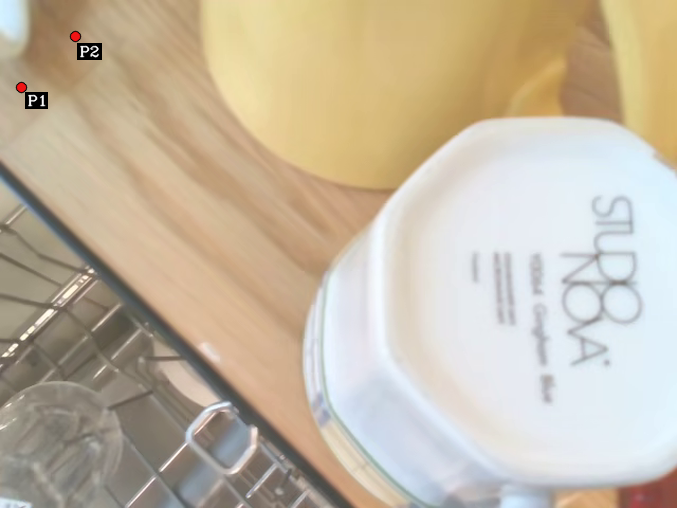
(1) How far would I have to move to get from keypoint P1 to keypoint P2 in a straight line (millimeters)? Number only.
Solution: 22
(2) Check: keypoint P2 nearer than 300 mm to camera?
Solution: yes
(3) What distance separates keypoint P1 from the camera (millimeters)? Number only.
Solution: 187
